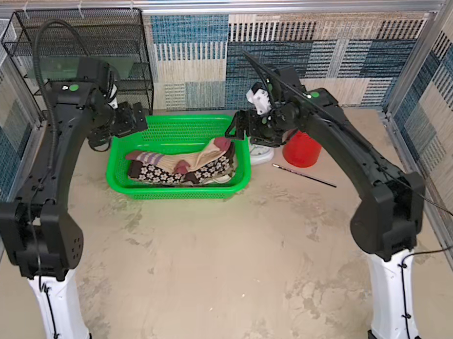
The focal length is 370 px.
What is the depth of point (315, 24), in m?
1.03
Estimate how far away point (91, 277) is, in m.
0.89
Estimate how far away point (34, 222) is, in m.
0.56
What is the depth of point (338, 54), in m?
1.11
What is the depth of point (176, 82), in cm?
118.5
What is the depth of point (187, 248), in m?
0.94
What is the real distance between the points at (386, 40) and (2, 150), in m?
1.16
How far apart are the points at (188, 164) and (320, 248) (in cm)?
40.2
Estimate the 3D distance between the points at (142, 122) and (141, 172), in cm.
26.2
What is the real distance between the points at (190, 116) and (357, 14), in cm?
57.9
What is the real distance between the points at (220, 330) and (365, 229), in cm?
42.4
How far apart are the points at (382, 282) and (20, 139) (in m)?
1.06
